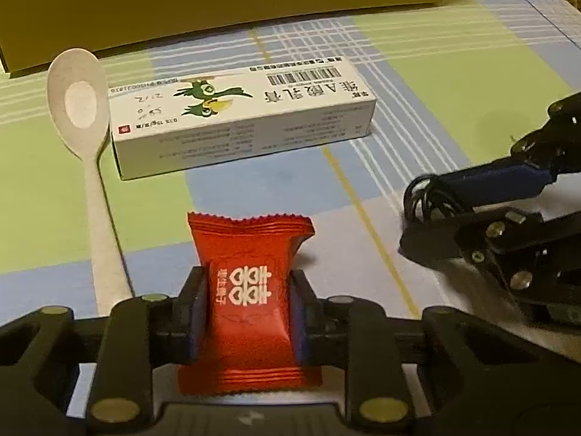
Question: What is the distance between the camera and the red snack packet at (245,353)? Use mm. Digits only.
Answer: 132

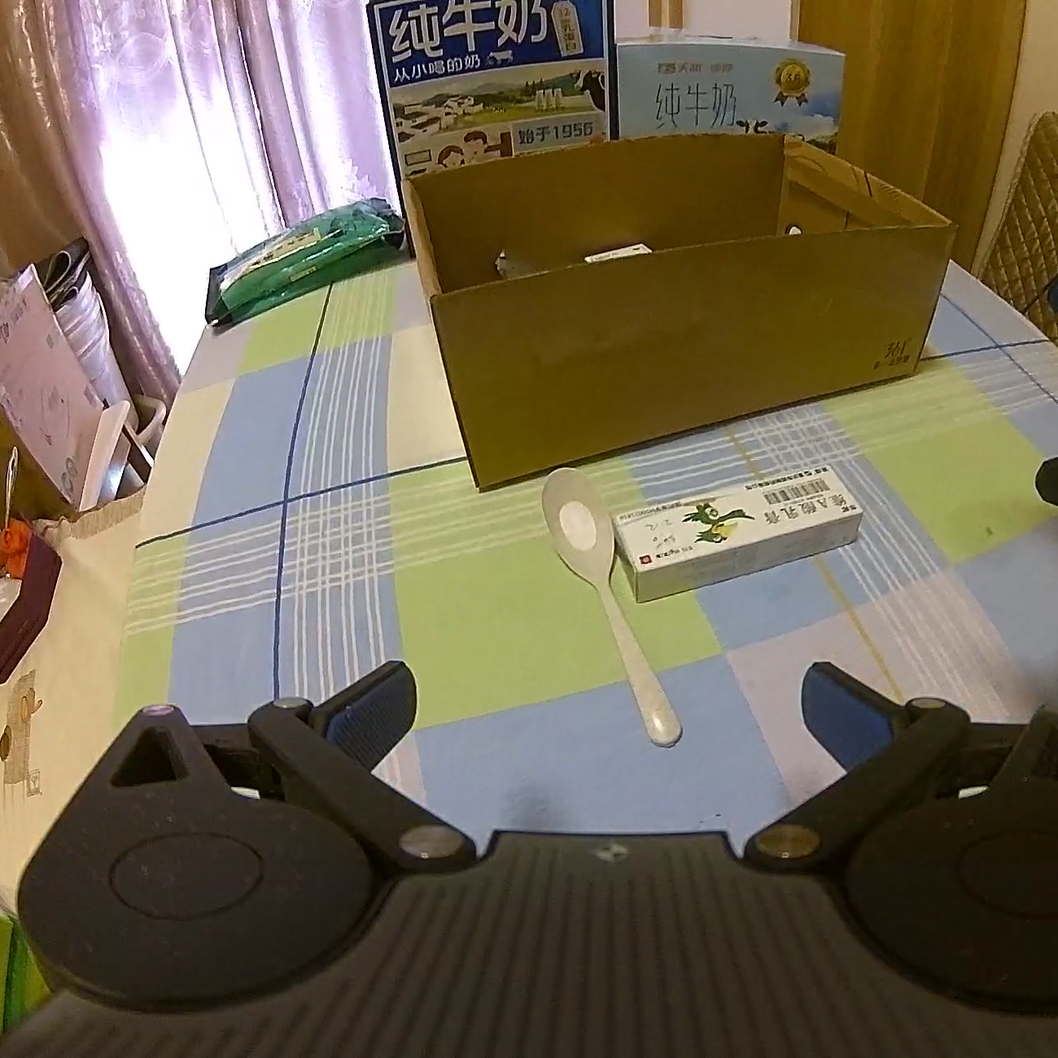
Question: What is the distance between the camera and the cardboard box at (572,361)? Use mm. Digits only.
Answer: 304

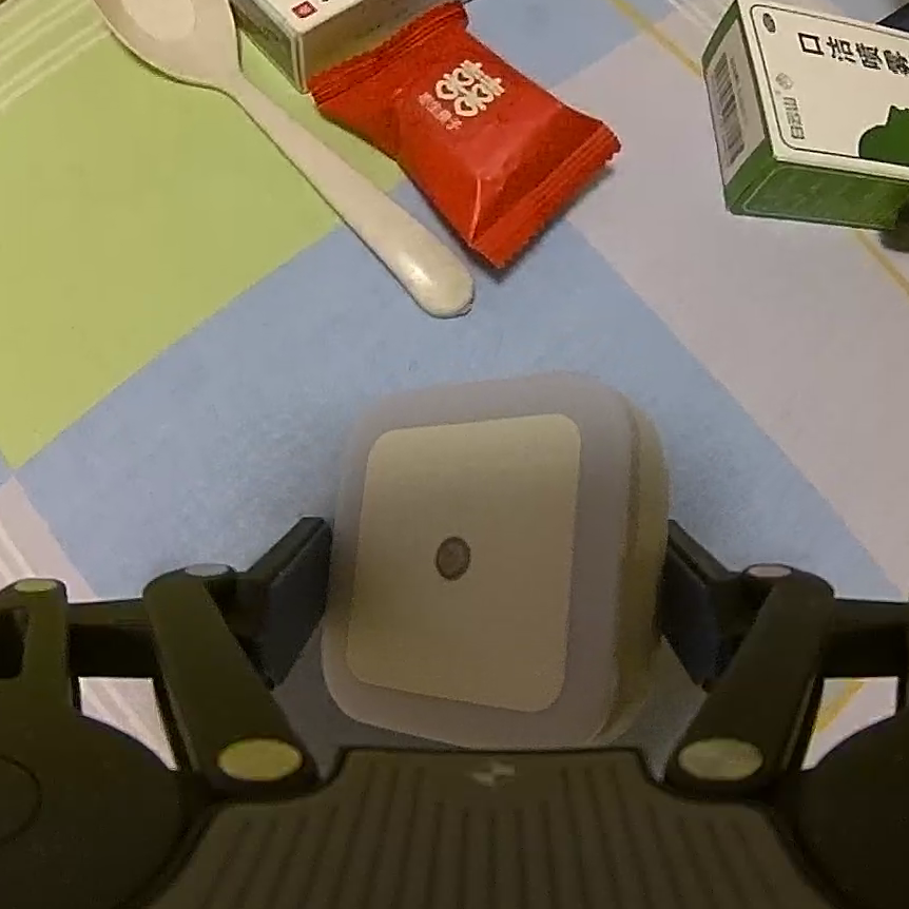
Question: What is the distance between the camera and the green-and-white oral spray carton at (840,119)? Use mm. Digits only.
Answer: 189

